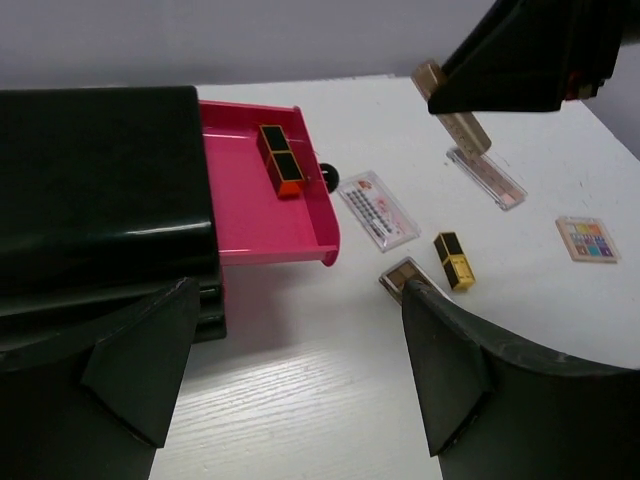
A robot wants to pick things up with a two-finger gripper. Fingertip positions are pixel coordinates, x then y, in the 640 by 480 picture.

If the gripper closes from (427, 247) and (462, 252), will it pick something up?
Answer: Yes

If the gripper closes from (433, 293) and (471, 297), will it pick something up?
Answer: No

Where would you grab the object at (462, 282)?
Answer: [[433, 236], [472, 291]]

